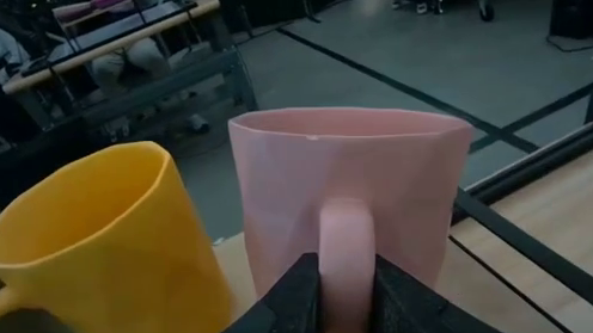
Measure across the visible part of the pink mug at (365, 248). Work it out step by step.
Real size ≈ 6.8 cm
Edges: (246, 248), (444, 248)
Size in the image = 444 − 246 = 198 px
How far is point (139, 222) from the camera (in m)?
0.155
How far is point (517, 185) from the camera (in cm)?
43.6
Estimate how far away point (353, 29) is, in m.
3.876
